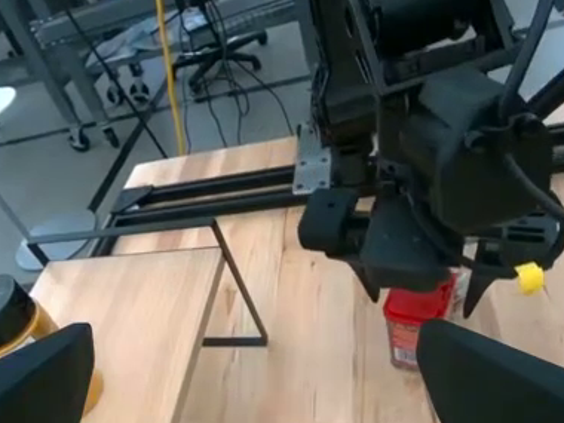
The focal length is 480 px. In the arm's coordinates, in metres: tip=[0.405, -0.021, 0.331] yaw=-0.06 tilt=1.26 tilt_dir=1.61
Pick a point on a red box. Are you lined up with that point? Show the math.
Red box: at (411, 307)
Going straight down, the gripper lands: below the image
Offset right in the image ≈ 0.083 m
Offset up in the image ≈ 0.210 m
Image right, in the arm's axes = (cos(yaw), sin(yaw)) = (cos(-0.06), sin(-0.06)) = (0.998, -0.060)
Image up, in the arm's axes = (-sin(yaw), cos(yaw)) = (0.060, 0.998)
Move = offset right × image right + offset up × image up = 0.083 × (0.998, -0.060) + 0.210 × (0.060, 0.998) = (0.095, 0.205) m
Target = tip + move = (0.405, -0.021) + (0.095, 0.205) = (0.500, 0.184) m
Length of the move = √(0.095² + 0.205²) = 0.226 m
Lined up (within 0.02 m)? 0.226 ≥ 0.02, so no
